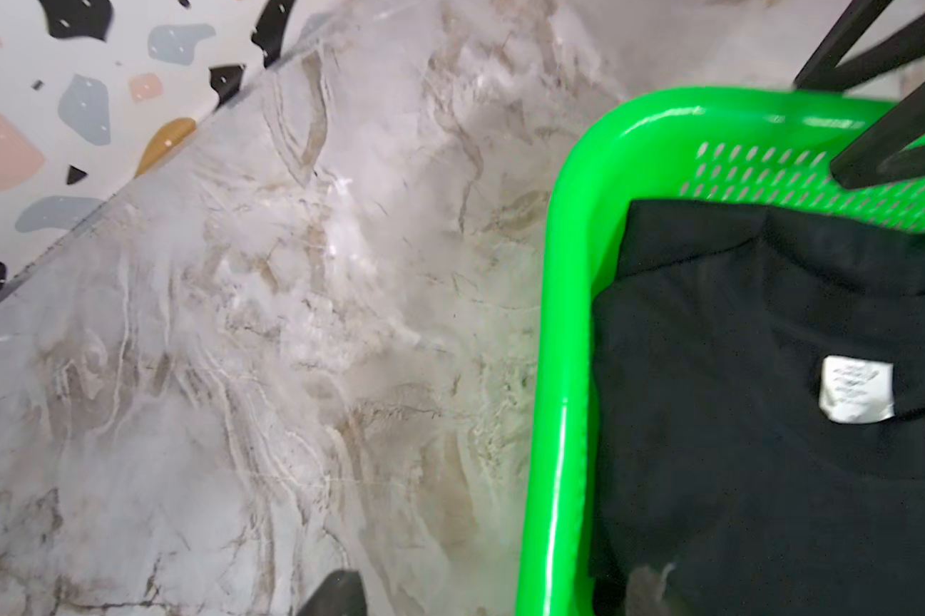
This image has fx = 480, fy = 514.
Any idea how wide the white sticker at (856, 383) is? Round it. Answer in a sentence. It measures about 3 centimetres.
